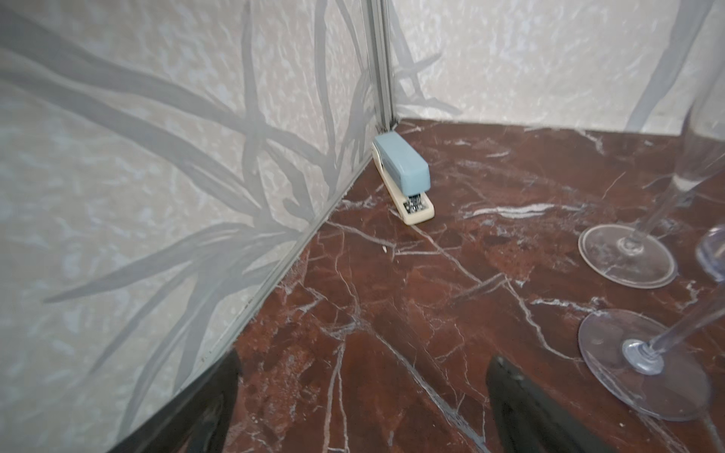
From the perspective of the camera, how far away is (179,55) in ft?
0.739

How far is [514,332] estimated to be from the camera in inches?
8.49

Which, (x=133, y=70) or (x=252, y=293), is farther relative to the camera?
(x=252, y=293)

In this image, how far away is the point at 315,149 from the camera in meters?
0.401

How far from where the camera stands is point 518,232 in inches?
11.00

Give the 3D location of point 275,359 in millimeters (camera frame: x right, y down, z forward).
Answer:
(-81, 118, 240)

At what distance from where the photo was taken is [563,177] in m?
0.319

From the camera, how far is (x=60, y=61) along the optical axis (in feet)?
0.559

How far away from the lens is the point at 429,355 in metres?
0.217

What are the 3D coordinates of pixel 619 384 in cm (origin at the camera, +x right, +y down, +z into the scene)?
(18.3, 10.5, 18.0)

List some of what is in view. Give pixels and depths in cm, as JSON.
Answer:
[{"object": "blue stapler", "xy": [404, 173], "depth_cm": 28.2}]

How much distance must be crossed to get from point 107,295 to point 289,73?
0.293 meters

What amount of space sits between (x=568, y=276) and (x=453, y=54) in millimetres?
365

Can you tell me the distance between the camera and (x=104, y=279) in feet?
0.707

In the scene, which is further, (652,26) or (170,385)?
(652,26)

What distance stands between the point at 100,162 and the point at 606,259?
1.459 ft

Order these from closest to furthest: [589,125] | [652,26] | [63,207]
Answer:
[63,207] < [652,26] < [589,125]

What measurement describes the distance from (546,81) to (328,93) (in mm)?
337
